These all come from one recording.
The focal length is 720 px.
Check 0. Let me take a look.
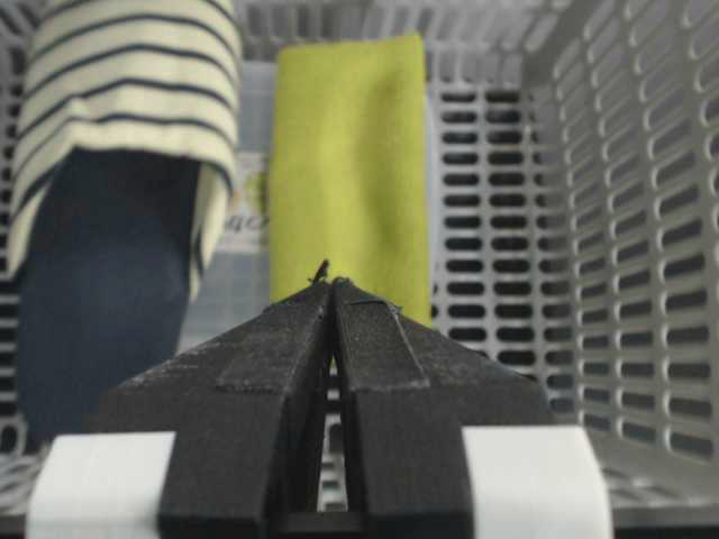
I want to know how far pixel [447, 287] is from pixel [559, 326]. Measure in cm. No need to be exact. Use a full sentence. The real-world distance between pixel [447, 287] and pixel [559, 326] is approximately 6 cm.
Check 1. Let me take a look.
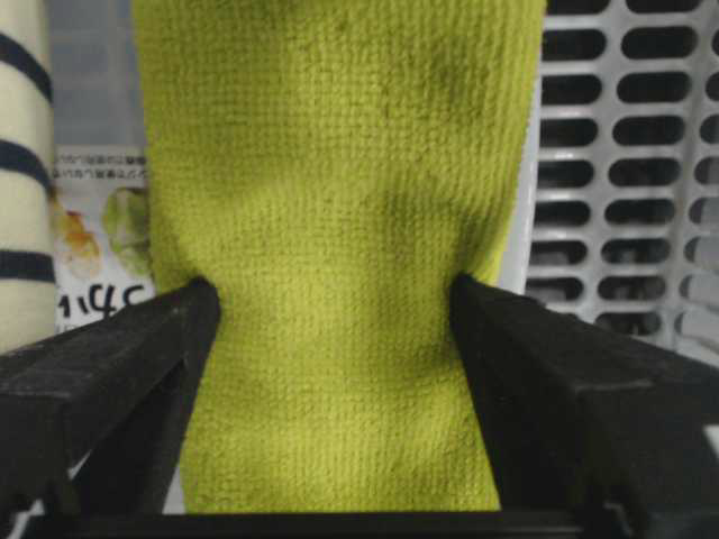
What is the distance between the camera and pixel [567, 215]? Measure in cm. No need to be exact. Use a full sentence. In camera coordinates, pixel [567, 215] has a depth of 26 cm.
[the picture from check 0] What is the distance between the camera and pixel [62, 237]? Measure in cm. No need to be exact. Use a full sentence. Pixel [62, 237] is at a depth of 32 cm.
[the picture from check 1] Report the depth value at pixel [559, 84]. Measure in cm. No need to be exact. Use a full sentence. The camera depth at pixel [559, 84] is 25 cm.
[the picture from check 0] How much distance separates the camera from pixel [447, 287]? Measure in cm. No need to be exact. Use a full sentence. Pixel [447, 287] sits 40 cm from the camera.
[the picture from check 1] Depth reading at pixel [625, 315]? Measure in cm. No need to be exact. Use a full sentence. The range from the camera to pixel [625, 315] is 27 cm.
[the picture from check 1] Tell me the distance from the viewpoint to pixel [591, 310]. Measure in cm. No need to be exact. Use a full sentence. The image puts pixel [591, 310] at a depth of 26 cm.
